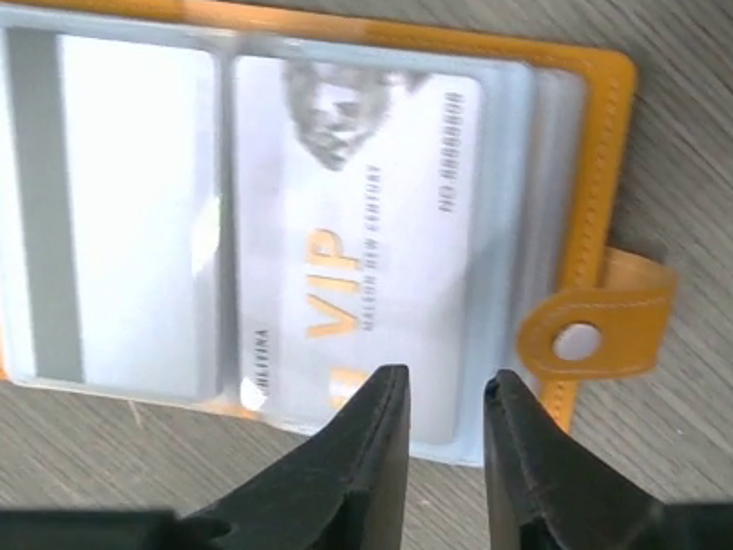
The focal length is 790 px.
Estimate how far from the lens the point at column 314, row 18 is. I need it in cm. 17.3 cm
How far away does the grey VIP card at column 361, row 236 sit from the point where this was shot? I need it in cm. 17.3 cm
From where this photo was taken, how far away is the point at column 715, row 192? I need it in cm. 16.3 cm
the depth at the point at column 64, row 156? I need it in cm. 18.7 cm
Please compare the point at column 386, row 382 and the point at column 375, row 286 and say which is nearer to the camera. the point at column 386, row 382
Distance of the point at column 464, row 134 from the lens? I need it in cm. 15.9 cm
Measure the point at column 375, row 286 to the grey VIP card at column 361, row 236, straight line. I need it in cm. 1.2 cm
